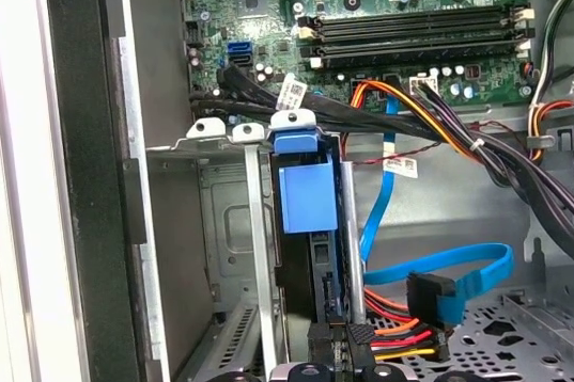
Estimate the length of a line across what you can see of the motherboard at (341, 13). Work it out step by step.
Real size ≈ 24.0 cm
Edge pixels: (183, 13), (531, 13)
Apparent size = 531 - 183 = 348 px
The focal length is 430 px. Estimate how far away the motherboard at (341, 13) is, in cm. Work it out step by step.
Distance from the camera = focal length × real size / apparent size = 430 × 24.0 / 348 = 29.7 cm
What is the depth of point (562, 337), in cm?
23.5
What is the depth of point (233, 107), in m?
0.251
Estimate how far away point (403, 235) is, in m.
0.326
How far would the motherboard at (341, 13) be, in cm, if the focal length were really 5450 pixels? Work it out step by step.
Distance from the camera = focal length × real size / apparent size = 5450 × 24.0 / 348 = 375.9 cm
